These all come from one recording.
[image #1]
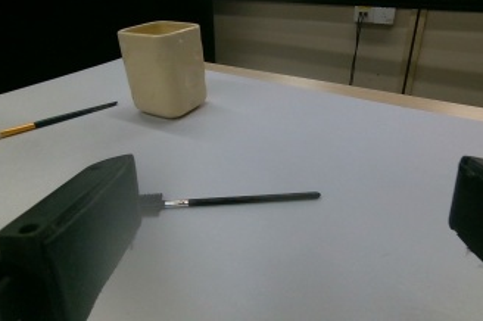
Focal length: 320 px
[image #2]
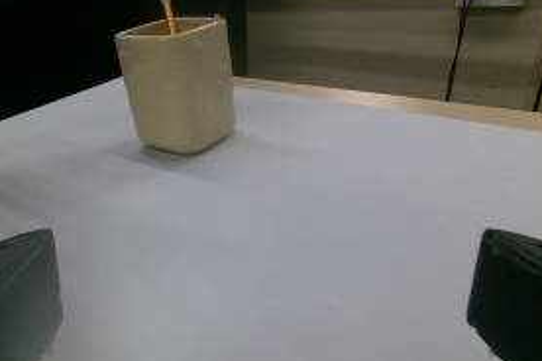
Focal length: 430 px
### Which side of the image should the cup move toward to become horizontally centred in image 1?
Right.

